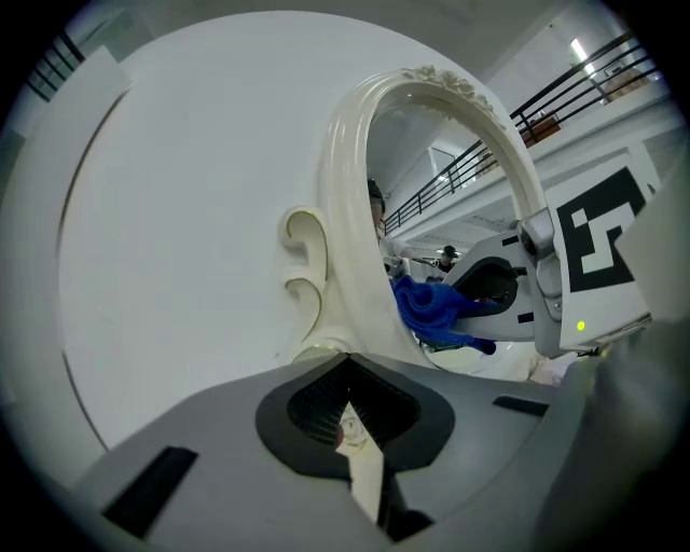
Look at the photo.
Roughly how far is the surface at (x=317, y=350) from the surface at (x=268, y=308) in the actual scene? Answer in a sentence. I'd say 0.063 meters.
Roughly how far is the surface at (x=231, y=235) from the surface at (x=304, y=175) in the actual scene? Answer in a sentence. I'd say 0.096 meters.
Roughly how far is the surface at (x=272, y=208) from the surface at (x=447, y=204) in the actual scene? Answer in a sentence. I'd say 3.923 meters.
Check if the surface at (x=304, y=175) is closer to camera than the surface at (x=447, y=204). Yep.
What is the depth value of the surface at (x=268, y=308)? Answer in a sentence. The camera is 0.150 meters from the surface at (x=268, y=308).
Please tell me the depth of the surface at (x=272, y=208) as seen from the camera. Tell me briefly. About 0.146 meters from the camera.
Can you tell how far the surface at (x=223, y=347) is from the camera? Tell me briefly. 0.143 meters, roughly.
